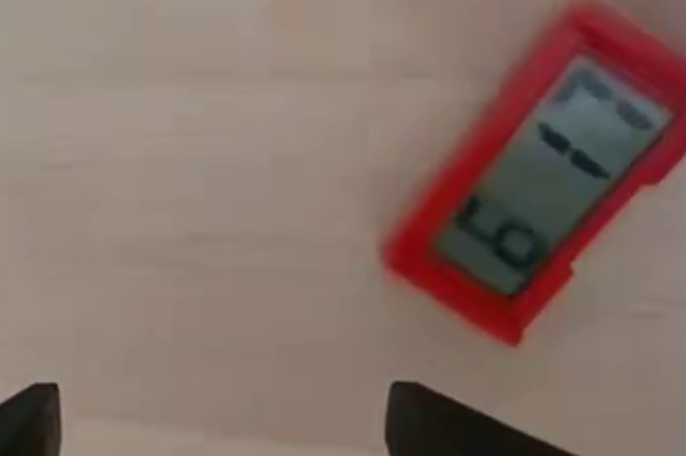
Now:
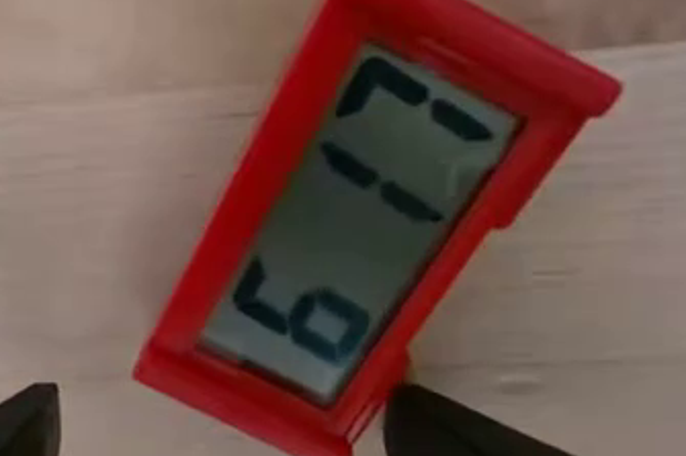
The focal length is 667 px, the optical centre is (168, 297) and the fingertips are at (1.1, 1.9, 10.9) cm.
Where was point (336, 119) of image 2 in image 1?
[549, 105]
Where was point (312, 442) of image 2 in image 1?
[496, 323]
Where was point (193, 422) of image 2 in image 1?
[404, 305]
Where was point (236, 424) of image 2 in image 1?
[449, 304]
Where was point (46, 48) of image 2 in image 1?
[350, 44]
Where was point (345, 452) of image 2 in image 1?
[517, 333]
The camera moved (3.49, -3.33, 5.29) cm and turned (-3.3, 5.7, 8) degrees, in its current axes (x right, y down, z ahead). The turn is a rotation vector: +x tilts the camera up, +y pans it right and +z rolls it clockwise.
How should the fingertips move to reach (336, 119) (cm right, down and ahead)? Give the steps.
In image 1: (549, 105)
Lens distortion: small
Corrected for the turn = (549, 105) rotated by (3.3, -5.7, -8) degrees = (441, 27)
Parallax in x = 441 - 336 = 105 px
Pixels from centre = 441 - 168 = 273 px
Depth = (focal length × move right - pixels from centre × move ahead) / parallax = (667 × 3.49 - 273 × 5.29) / 105 = (2327.83 - 1444.17) / 105 = 883.66 / 105 = 8.4 cm
Right of the camera = (x - centre x) × depth / focal length = (336 - 168) × 8.4 / 667 = 2.1 cm
Down from the camera = (y - centre y) × depth / focal length = (119 - 297) × 8.4 / 667 = -2.2 cm
Offset = (right, down, depth) - fingertips = (2.1, -2.2, 8.4) - (1.1, 1.9, 10.9) = (1.0, -4.1, -2.5) cm
Would closing now pinch that exact spot? no
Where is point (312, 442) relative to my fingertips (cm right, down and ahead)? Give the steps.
In image 1: (496, 323)
Lens distortion: small
Corrected for the turn = (496, 323) rotated by (3.3, -5.7, -8) degrees = (416, 245)
Parallax in y = 245 - 442 = -197 px
Pixels from centre = 245 - 297 = -52 px
Depth = (focal length × move down - pixels from centre × move ahead) / parallax = (667 × (-3.33) - (-52) × 5.29) / (-197) = (-2221.11 - (-275.08)) / (-197) = -1946.03 / (-197) = 9.9 cm
Right of the camera = (x - centre x) × depth / focal length = (312 - 168) × 9.9 / 667 = 2.1 cm
Down from the camera = (y - centre y) × depth / focal length = (442 - 297) × 9.9 / 667 = 2.2 cm
Offset = (right, down, depth) - fingertips = (2.1, 2.2, 9.9) - (1.1, 1.9, 10.9) = (1.0, 0.3, -1.0) cm
Would closing now pinch that exact spot? yes
